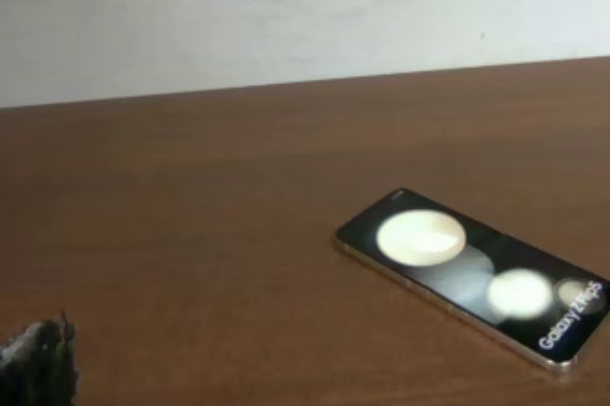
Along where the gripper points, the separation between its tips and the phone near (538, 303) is 185 millimetres.
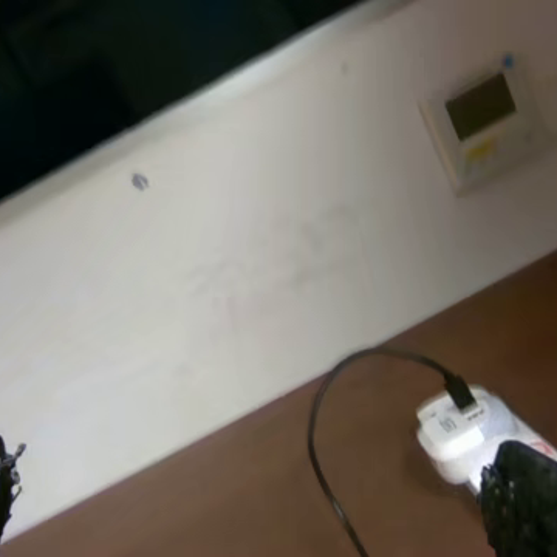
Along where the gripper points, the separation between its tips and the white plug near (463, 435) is 220 millimetres.
